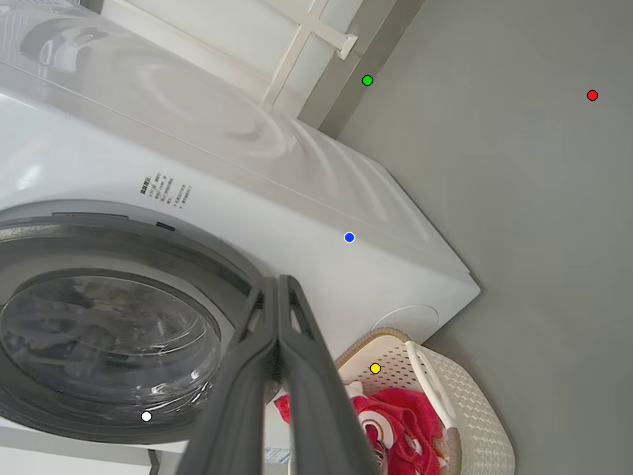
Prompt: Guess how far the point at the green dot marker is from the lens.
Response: 1209 millimetres

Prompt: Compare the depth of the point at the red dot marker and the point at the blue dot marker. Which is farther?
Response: the point at the red dot marker

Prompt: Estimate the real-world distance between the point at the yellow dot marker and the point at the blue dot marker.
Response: 259 millimetres

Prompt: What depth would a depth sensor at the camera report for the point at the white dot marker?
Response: 574 millimetres

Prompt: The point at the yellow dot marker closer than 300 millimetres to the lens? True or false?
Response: false

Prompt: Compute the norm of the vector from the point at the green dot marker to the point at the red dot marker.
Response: 739 millimetres

